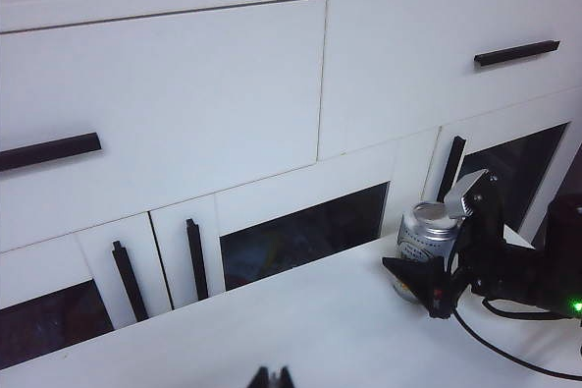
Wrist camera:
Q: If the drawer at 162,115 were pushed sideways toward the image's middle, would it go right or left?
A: right
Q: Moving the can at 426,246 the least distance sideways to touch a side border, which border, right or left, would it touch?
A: right
